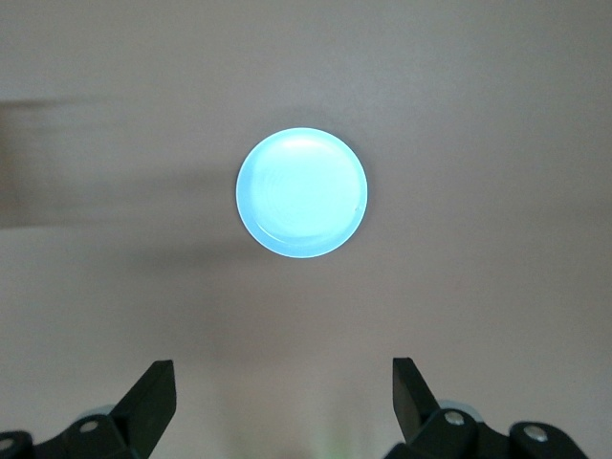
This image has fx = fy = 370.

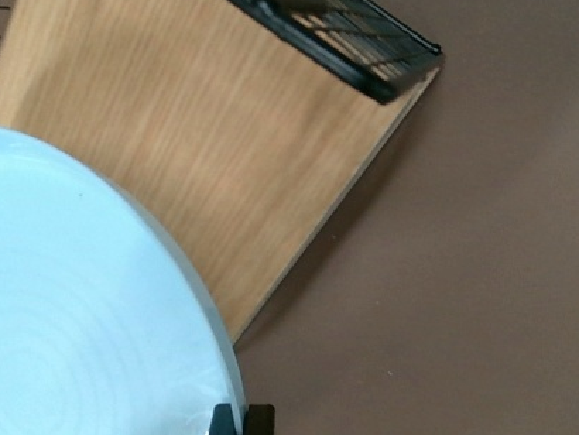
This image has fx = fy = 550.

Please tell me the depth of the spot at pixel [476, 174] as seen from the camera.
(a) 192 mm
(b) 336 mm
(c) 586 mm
(b)
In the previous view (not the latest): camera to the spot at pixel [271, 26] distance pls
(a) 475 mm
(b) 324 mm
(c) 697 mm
(a)
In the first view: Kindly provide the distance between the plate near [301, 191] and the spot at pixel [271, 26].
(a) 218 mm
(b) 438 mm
(a)
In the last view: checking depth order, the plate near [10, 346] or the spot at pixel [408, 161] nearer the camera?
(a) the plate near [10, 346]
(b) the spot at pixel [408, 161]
(a)
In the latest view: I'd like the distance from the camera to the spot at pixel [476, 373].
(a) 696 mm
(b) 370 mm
(b)
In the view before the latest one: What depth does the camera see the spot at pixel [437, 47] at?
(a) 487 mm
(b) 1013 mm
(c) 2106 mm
(a)
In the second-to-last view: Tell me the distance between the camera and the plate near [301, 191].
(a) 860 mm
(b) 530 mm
(b)
